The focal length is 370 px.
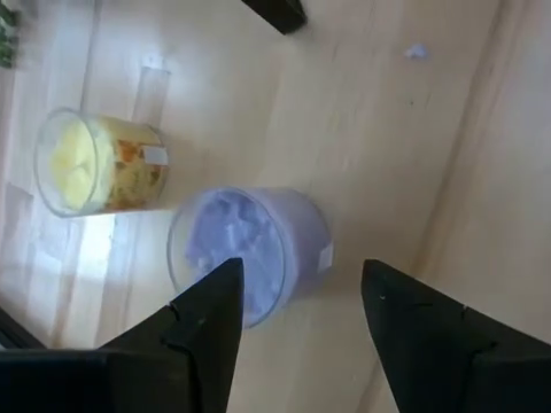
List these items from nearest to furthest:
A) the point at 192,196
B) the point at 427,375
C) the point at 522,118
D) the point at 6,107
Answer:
the point at 427,375, the point at 522,118, the point at 192,196, the point at 6,107

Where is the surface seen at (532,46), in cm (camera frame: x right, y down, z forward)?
(8.1, -5.1, 11.8)

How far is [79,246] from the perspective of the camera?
0.240 meters

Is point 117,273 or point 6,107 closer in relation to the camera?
point 117,273

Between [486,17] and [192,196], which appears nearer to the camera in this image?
[486,17]

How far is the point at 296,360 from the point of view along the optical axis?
166 millimetres

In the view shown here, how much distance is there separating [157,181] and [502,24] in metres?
0.161

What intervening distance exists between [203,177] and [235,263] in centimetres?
9.3

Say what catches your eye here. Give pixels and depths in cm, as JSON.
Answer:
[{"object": "yellow tealight", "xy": [102, 161], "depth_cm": 16.4}, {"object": "purple tealight", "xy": [243, 248], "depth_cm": 13.3}]

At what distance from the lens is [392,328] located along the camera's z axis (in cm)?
8.6

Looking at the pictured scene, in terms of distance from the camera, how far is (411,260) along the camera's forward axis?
0.140 meters

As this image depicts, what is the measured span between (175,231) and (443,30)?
150mm

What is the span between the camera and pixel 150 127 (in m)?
0.202

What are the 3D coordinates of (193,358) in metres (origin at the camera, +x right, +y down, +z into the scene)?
(-0.013, 0.025, 0.060)

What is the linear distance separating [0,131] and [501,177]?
0.332 m

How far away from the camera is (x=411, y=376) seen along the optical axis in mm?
77

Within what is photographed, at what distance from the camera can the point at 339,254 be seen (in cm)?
15.3

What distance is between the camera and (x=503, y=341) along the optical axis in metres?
0.061
